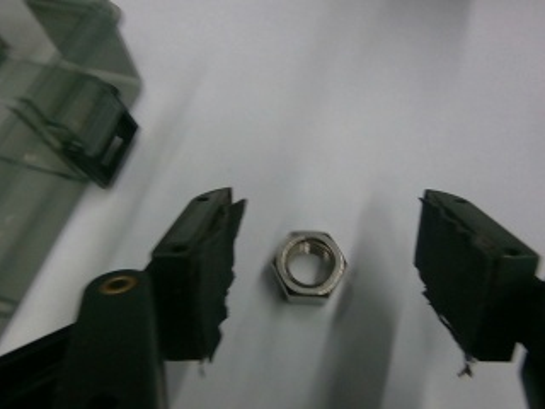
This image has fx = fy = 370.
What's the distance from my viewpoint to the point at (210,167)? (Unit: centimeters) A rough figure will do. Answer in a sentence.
The point at (210,167) is at a depth of 14 cm.

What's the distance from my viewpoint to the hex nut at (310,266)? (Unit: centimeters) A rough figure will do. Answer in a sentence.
The hex nut at (310,266) is at a depth of 12 cm.

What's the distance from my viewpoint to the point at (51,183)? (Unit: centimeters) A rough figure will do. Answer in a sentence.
The point at (51,183) is at a depth of 12 cm.

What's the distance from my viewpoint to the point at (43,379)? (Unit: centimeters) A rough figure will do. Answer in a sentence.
The point at (43,379) is at a depth of 6 cm.

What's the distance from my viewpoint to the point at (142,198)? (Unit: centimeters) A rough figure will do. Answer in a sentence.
The point at (142,198) is at a depth of 14 cm.

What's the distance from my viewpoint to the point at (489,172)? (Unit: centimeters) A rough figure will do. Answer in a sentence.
The point at (489,172) is at a depth of 14 cm.

